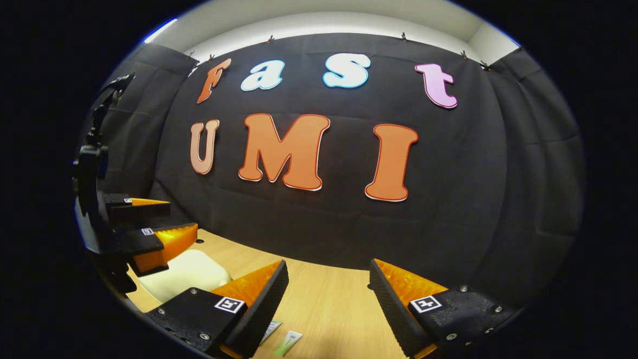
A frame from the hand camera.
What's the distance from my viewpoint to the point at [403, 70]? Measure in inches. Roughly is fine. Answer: ~20 in
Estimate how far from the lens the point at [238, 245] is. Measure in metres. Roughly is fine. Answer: ~0.73 m
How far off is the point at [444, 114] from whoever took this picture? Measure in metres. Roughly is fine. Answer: ~0.48 m
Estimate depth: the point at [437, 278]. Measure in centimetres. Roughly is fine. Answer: ~53 cm
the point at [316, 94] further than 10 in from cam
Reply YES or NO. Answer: YES
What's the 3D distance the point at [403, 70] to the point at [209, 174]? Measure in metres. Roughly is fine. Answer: ~1.00 m
